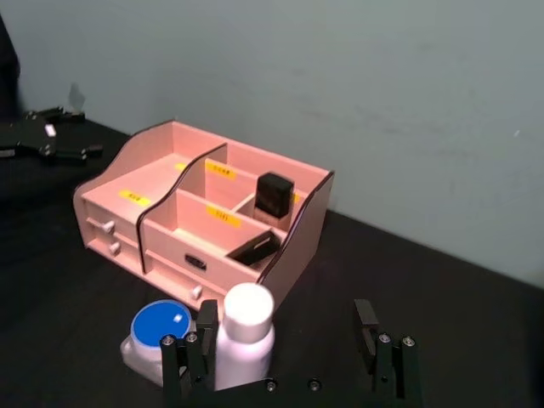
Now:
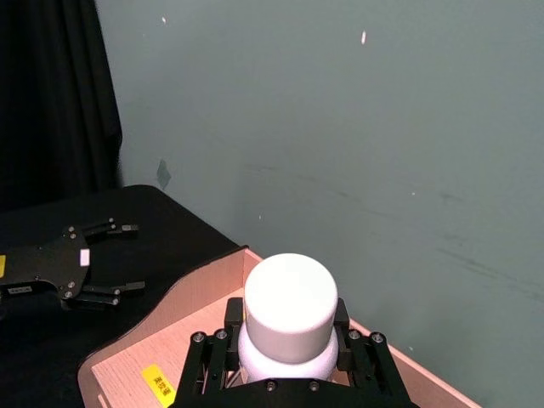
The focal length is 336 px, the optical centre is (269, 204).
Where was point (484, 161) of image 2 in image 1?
[319, 45]
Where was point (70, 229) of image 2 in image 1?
[30, 113]
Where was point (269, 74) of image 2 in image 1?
out of view
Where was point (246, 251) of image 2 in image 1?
[174, 123]
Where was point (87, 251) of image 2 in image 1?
[51, 126]
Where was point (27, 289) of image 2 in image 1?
[11, 152]
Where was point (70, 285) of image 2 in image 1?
[47, 146]
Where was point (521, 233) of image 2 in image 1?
[341, 88]
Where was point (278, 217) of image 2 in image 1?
[191, 113]
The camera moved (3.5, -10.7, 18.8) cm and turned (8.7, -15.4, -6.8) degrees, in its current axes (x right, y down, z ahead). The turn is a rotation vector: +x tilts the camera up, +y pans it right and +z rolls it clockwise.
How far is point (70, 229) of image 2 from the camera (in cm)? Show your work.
Match in image 1: (30, 113)
Lens distortion: small
Without the rotation = (30, 113) rotated by (-8.7, 15.4, 6.8) degrees = (159, 156)
Shift in x = 159 - 70 = 89 px
Pixels from centre = 159 - 269 = -110 px
Depth = (focal length * move right - pixels from centre * move ahead) / shift = (336 * 3.5 - (-110) * 18.8) / 89 = (1176 - (-2068)) / 89 = 3244 / 89 = 36.4 cm
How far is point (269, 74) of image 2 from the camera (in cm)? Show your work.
Match in image 1: out of view, so can't triangulate
Estimated depth ≈ 48.3 cm
